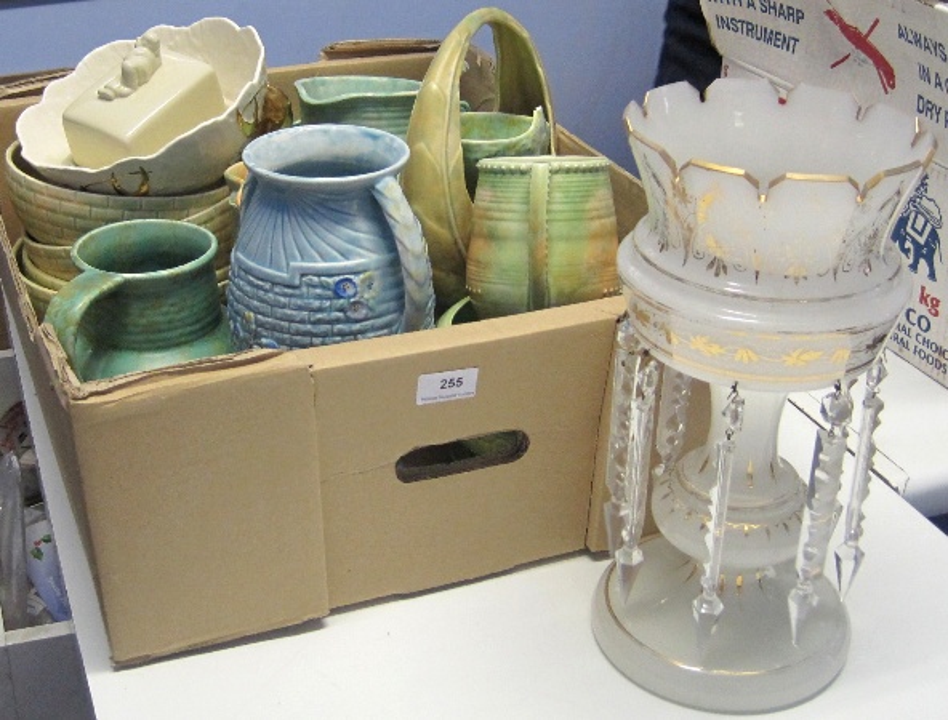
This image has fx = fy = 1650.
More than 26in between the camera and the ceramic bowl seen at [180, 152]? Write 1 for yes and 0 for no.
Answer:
1
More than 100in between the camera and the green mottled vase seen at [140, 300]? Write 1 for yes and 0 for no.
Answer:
0
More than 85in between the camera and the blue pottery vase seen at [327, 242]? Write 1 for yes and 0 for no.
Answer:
0
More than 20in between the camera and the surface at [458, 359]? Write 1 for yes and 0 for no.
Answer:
1
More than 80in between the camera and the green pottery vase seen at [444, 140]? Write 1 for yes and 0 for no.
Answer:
0
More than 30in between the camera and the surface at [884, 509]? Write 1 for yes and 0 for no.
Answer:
1
